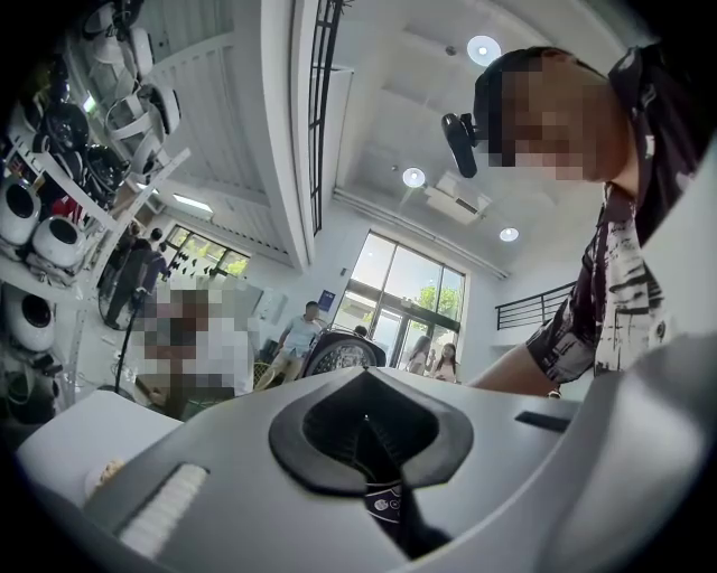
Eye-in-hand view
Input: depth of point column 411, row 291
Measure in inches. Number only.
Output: 180.0
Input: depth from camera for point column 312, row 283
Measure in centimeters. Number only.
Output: 380.1
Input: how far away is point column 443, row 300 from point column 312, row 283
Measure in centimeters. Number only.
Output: 369.2
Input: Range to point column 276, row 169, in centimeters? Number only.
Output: 136.7
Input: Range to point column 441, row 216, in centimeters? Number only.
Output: 464.6
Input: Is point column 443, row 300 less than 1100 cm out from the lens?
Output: yes
